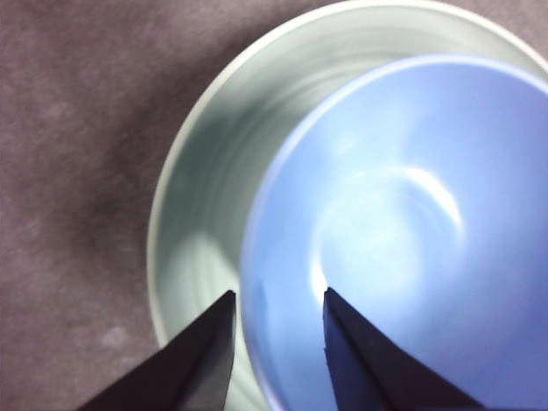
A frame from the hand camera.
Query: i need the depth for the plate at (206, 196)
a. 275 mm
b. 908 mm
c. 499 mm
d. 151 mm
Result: d
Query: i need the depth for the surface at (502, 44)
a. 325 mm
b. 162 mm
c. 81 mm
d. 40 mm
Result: b
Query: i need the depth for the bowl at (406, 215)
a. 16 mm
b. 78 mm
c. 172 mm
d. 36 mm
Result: c
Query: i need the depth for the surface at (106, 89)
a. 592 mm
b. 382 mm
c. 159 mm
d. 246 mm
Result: c
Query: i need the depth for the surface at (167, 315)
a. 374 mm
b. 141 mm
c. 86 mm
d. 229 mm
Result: b
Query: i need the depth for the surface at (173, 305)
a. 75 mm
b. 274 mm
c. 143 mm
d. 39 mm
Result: c
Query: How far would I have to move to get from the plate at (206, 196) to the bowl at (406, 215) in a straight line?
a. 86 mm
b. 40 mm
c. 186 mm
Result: a
